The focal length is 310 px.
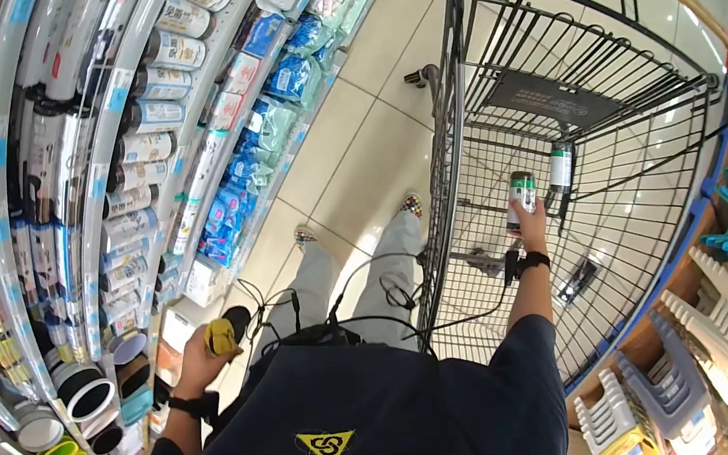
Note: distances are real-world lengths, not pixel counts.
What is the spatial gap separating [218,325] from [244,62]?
0.692 metres

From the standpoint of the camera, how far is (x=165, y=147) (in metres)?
0.612

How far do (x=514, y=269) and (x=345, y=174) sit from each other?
84.6 centimetres

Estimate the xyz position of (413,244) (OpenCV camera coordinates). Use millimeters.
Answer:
(200, 69, 1236)

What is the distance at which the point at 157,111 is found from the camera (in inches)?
21.02

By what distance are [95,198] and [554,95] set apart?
93.0 centimetres

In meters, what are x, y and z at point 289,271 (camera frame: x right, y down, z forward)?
(-0.345, 0.206, 1.398)

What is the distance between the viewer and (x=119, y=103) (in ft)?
1.275

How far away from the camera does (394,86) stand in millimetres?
1109

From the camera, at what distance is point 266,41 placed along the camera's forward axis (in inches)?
29.09

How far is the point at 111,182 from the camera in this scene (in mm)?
504

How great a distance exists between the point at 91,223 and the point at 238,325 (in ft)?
1.345

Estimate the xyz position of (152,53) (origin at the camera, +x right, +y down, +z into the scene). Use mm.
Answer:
(-402, -338, 423)

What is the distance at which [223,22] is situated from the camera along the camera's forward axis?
21.18 inches

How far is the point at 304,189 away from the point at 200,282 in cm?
63.5

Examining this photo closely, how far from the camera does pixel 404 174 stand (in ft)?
3.932

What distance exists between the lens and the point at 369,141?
47.00 inches
